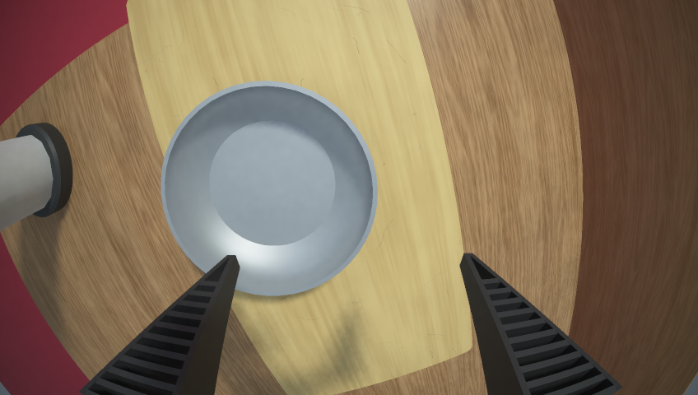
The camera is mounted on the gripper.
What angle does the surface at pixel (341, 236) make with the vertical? 40 degrees
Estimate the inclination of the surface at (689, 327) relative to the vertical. 0 degrees
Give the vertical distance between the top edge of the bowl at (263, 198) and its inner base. 3.3 cm
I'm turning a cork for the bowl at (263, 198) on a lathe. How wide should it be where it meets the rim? 14.0 cm
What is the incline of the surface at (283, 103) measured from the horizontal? 45 degrees
